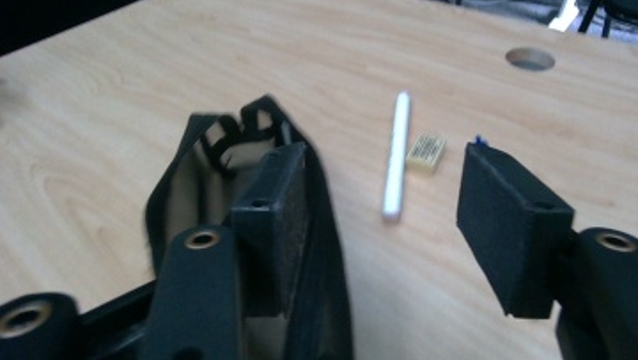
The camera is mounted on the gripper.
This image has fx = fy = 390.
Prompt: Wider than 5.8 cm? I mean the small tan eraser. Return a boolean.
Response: false

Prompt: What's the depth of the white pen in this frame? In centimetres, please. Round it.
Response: 30

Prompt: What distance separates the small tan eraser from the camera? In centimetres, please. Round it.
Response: 30

